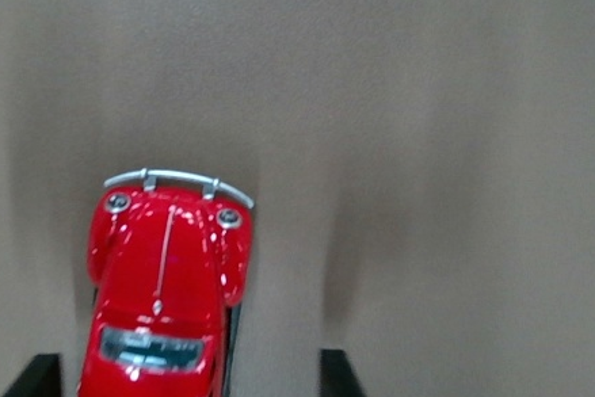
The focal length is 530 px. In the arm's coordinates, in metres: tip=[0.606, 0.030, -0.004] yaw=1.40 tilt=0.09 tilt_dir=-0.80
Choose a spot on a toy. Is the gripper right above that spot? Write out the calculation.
Toy: at (168, 245)
Going straight down, the gripper lands at: (192, 369)
Error right in the picture ≈ -0.002 m
Error up in the picture ≈ 0.047 m
Picture right, in the arm's axes = (cos(yaw), sin(yaw)) = (cos(1.40), sin(1.40)) = (0.170, 0.985)
Picture up, in the arm's axes = (-sin(yaw), cos(yaw)) = (-0.985, 0.170)
Move = error right × picture right + error up × picture up = -0.002 × (0.170, 0.985) + 0.047 × (-0.985, 0.170) = (-0.047, 0.006) m
New position = tip + move = (0.606, 0.030) + (-0.047, 0.006) = (0.559, 0.036) m
Distance to move = √((-0.047)² + 0.006²) = 0.047 m
Lined up (within 0.02 m)? 0.047 ≥ 0.02, so no
